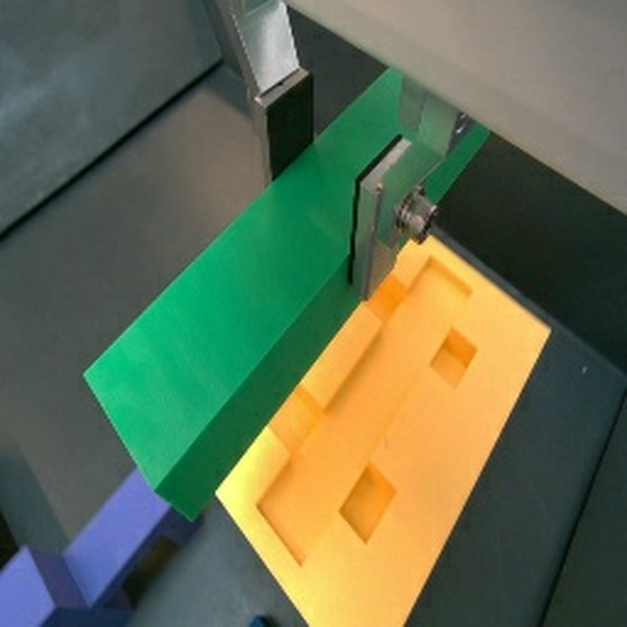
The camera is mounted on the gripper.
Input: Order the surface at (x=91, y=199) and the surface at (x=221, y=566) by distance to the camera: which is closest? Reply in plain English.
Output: the surface at (x=221, y=566)
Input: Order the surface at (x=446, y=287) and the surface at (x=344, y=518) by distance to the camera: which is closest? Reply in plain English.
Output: the surface at (x=344, y=518)
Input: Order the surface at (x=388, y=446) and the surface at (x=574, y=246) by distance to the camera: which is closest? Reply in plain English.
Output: the surface at (x=388, y=446)
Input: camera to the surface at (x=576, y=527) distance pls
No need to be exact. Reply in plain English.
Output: Maybe 28 cm.
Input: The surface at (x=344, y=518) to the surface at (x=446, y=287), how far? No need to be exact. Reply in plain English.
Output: The distance is about 16 cm.
